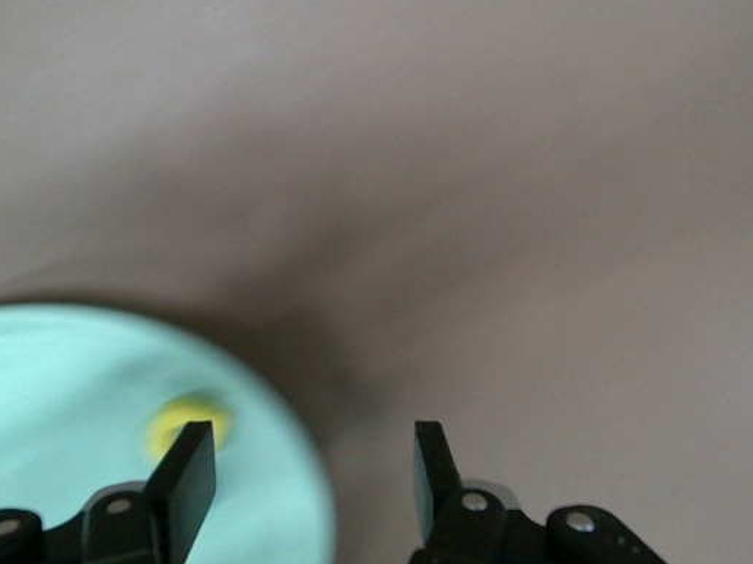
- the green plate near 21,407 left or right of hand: left
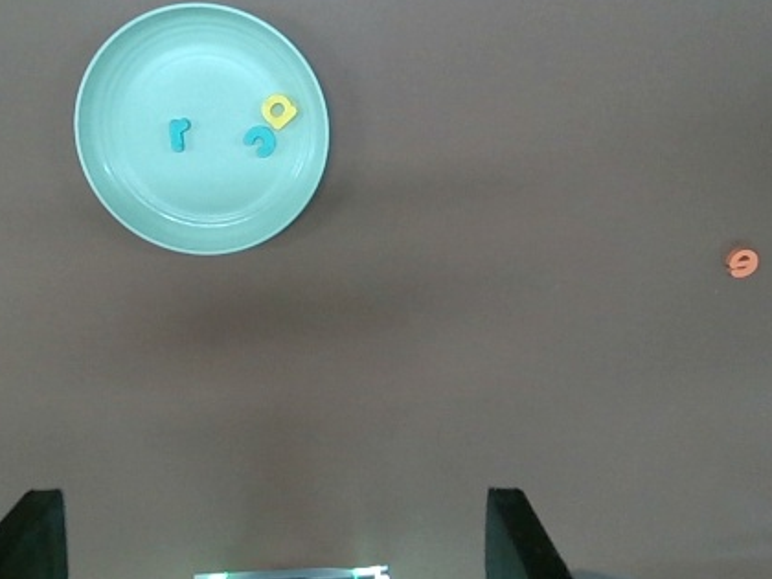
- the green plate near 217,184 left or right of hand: left
